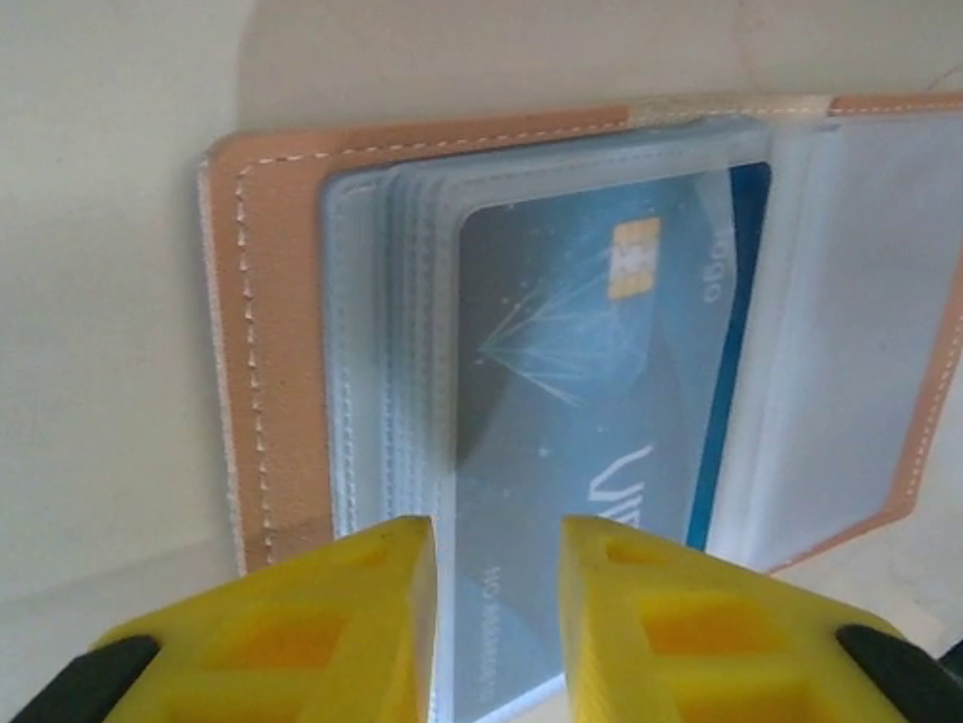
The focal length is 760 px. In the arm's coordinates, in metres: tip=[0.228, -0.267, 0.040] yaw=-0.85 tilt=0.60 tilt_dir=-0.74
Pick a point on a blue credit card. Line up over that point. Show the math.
Blue credit card: pixel (580, 428)
Going straight down, the gripper lands at: (454, 509)
Offset right in the picture ≈ 0.020 m
Offset up in the picture ≈ 0.006 m
Picture right, in the arm's axes = (cos(yaw), sin(yaw)) = (cos(-0.85), sin(-0.85)) = (0.660, -0.751)
Picture up, in the arm's axes = (-sin(yaw), cos(yaw)) = (0.751, 0.660)
Move = offset right × picture right + offset up × picture up = 0.020 × (0.660, -0.751) + 0.006 × (0.751, 0.660) = (0.018, -0.011) m
Goal = tip + move = (0.228, -0.267) + (0.018, -0.011) = (0.246, -0.278) m
Distance to move = √(0.018² + (-0.011)²) = 0.021 m
Lined up before moving (within 0.02 m)? 0.021 ≥ 0.02, so no
